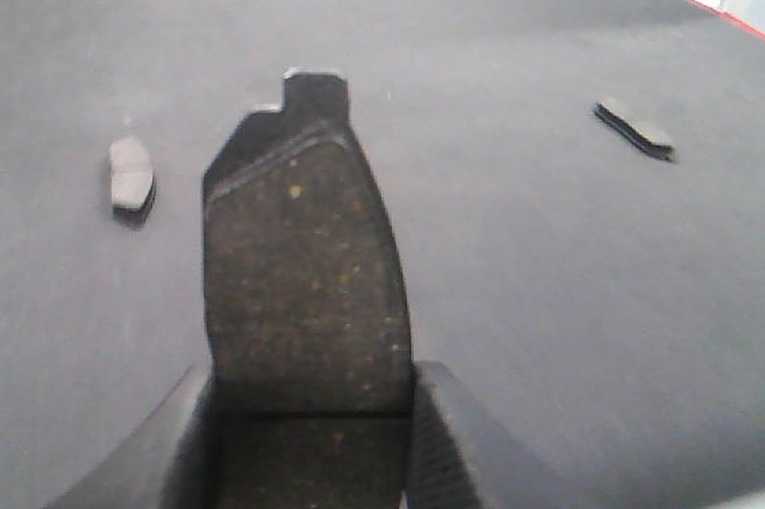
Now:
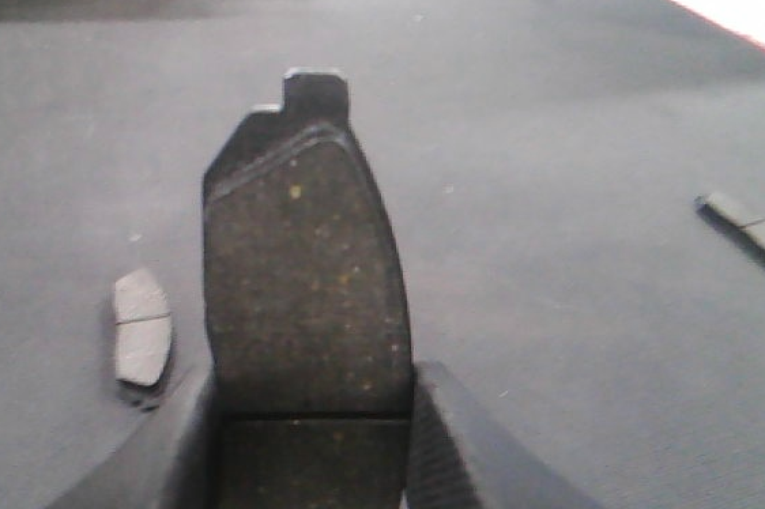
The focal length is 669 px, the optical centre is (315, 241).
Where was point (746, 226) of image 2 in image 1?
[631, 122]
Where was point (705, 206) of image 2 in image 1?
[601, 108]
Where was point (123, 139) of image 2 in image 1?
[118, 56]
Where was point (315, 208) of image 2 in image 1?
moved
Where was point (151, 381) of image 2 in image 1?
[138, 205]
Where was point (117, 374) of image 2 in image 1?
[112, 202]
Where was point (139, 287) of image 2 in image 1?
[130, 148]
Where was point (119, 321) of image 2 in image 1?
[113, 170]
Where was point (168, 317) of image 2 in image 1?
[150, 165]
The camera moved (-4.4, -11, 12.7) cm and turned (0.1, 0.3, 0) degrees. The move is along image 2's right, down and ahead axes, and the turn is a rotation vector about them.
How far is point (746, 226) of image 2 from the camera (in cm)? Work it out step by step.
Match in image 1: (631, 122)
Lens distortion: small
With the camera's turn undone = (631, 122) rotated by (-0.1, -0.3, 0) degrees = (627, 123)
Parallax in x = 627 - 746 = -119 px
Pixels from centre = 627 - 315 = 312 px
Depth = (focal length * move right - pixels from centre * move ahead) / parallax = (669 * (-4.4) - 312 * 12.7) / (-119) = (-2943.6 - 3962.4) / (-119) = -6906 / (-119) = 58.0 cm
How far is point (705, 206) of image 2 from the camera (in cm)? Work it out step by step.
Match in image 1: (601, 108)
Lens distortion: small
With the camera's turn undone = (601, 108) rotated by (-0.1, -0.3, 0) degrees = (597, 110)
Parallax in x = 597 - 705 = -108 px
Pixels from centre = 597 - 315 = 282 px
Depth = (focal length * move right - pixels from centre * move ahead) / parallax = (669 * (-4.4) - 282 * 12.7) / (-108) = (-2943.6 - 3581.4) / (-108) = -6525 / (-108) = 60.4 cm
